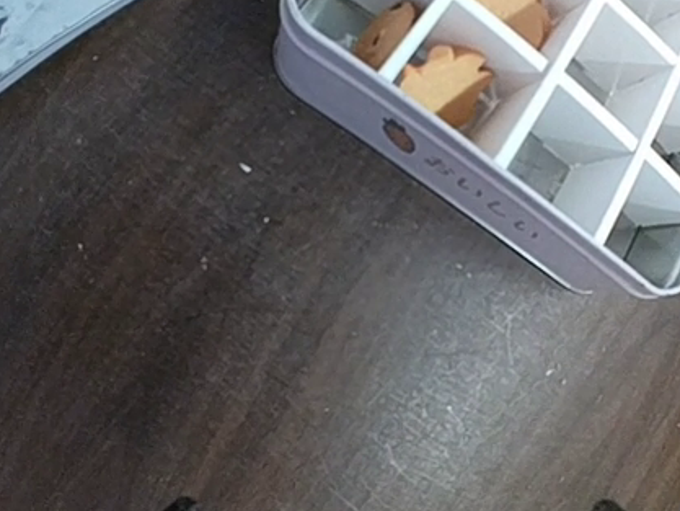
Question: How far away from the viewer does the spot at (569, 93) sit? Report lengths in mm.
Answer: about 175 mm

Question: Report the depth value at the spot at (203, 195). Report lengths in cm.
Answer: about 20.5 cm

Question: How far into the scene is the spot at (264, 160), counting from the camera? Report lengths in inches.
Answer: about 8.2 in

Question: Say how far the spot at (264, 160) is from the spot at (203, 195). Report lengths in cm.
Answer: about 2.7 cm

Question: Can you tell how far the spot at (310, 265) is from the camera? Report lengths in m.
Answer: about 0.211 m

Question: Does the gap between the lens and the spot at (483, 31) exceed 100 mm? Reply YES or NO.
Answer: YES

